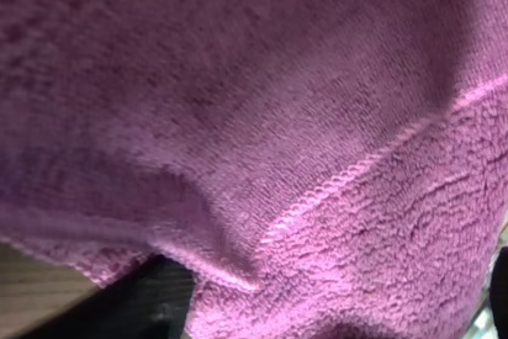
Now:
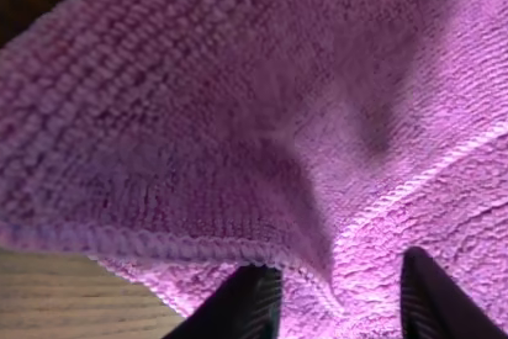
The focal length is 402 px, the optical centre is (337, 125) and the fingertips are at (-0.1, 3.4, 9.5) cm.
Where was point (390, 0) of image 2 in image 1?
out of view
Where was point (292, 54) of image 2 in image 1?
[222, 20]
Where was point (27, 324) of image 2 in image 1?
out of view
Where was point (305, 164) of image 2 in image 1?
[248, 141]
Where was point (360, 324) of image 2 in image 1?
[318, 303]
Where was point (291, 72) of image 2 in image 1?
[223, 40]
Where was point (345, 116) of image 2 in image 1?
[290, 90]
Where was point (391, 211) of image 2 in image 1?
[345, 191]
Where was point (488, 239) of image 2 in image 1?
[442, 215]
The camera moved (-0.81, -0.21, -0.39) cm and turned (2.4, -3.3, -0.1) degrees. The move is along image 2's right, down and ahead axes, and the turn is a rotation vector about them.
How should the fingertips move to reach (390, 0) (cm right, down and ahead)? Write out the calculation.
Match in image 1: out of view, so can't triangulate
Estimated depth ≈ 9.0 cm
Right of the camera = (x − centre x) × depth ÷ focal length = (390 − 337) × 9.0 ÷ 402 = 1.2 cm
Down from the camera = (y − centre y) × depth ÷ focal length = (0 − 125) × 9.0 ÷ 402 = -2.8 cm
Offset = (right, down, depth) − fingertips = (1.2, -2.8, 9.0) − (-0.1, 3.4, 9.5) = (1.3, -6.2, -0.5) cm
Between the fingers? no
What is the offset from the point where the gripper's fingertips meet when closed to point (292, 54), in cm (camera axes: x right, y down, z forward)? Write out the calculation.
Match in image 1: (222, 20)
Lens distortion: small
Without the rotation = (222, 20) rotated by (-2.4, 3.3, 0.1) degrees = (248, 39)
Parallax in x = 248 − 292 = -44 px
Pixels from centre = 248 − 337 = -89 px
Depth = (focal length × move right − pixels from centre × move ahead) ÷ parallax = (402 × (-0.81) − (-89) × (-0.39)) ÷ (-44) = (-325.62 − 34.71) ÷ (-44) = -360.33 ÷ (-44) = 8.2 cm
Right of the camera = (x − centre x) × depth ÷ focal length = (292 − 337) × 8.2 ÷ 402 = -0.9 cm
Down from the camera = (y − centre y) × depth ÷ focal length = (54 − 125) × 8.2 ÷ 402 = -1.4 cm
Offset = (right, down, depth) − fingertips = (-0.9, -1.4, 8.2) − (-0.1, 3.4, 9.5) = (-0.8, -4.8, -1.3) cm
Between the fingers? no
